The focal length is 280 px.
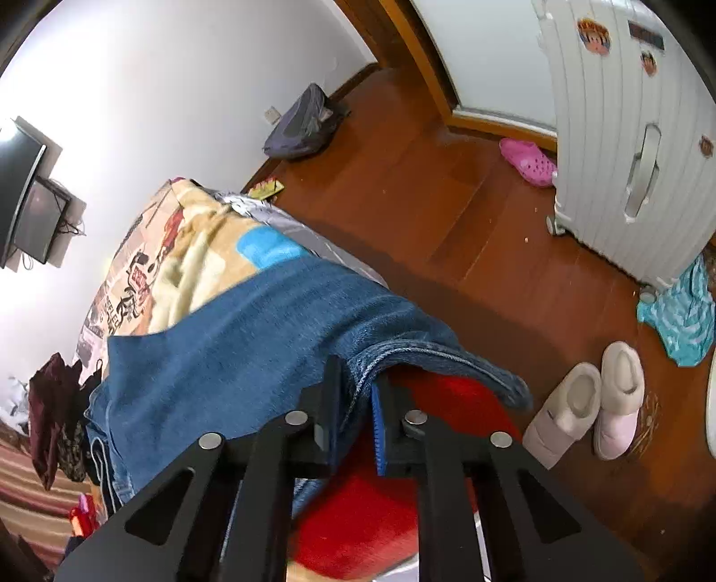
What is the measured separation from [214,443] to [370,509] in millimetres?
76

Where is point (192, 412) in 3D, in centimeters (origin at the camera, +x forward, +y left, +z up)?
(13.9, 9.6, -7.1)

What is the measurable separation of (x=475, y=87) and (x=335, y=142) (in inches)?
32.04

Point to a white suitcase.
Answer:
(627, 134)

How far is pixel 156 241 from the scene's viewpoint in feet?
1.898

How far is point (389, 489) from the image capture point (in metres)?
0.097

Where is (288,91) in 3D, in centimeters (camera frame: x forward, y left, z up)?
(130.5, 36.7, 124.8)

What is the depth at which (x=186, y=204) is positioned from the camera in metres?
0.581

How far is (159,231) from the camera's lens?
0.589 meters

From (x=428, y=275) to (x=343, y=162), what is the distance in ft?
2.416

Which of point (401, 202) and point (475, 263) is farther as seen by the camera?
point (401, 202)

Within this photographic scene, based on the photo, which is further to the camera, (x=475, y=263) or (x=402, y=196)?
(x=402, y=196)

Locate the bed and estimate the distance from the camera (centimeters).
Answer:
(202, 251), 29.8 centimeters

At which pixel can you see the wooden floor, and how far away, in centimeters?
[448, 202], 79.6 centimeters

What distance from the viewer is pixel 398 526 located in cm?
9.0

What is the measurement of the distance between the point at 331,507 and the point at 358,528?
1.7 centimetres

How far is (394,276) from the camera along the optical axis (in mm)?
804

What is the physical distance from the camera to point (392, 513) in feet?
0.306

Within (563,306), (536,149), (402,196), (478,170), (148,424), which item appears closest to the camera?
(148,424)

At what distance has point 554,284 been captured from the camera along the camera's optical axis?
54.3 cm
